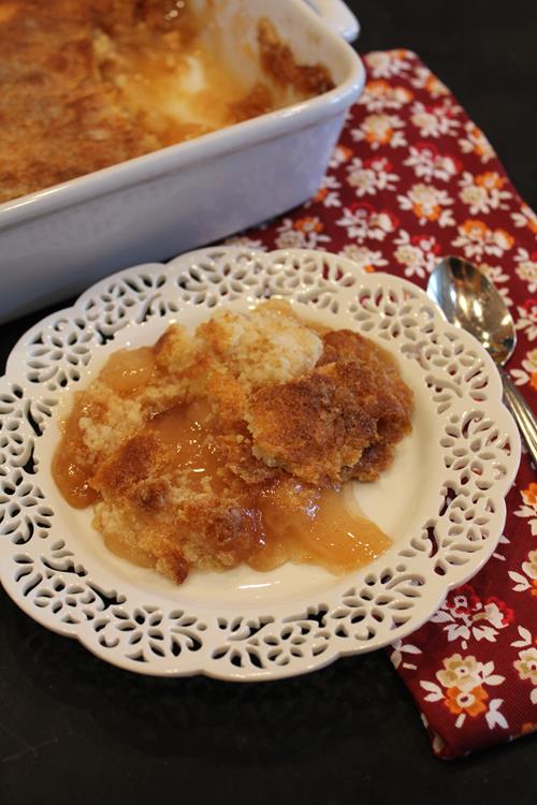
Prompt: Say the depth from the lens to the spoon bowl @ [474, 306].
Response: 54.8 cm

